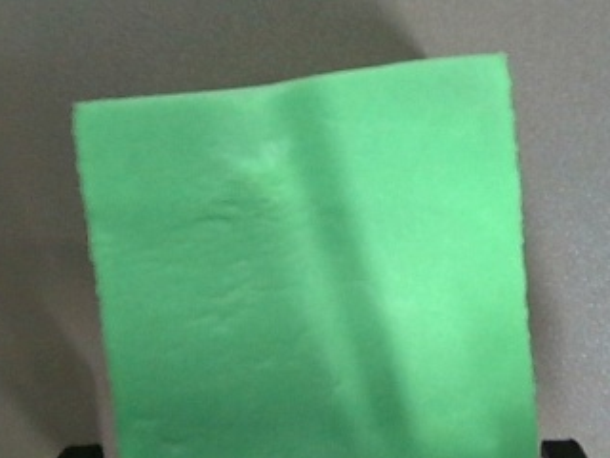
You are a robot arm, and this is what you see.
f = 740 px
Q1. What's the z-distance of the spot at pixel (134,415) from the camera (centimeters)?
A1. 11.1cm

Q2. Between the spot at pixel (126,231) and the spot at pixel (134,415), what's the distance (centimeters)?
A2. 2.7cm

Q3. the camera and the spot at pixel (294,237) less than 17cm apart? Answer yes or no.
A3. yes

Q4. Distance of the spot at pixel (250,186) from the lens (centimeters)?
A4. 10.4cm

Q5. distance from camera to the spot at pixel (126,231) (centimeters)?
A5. 10.7cm

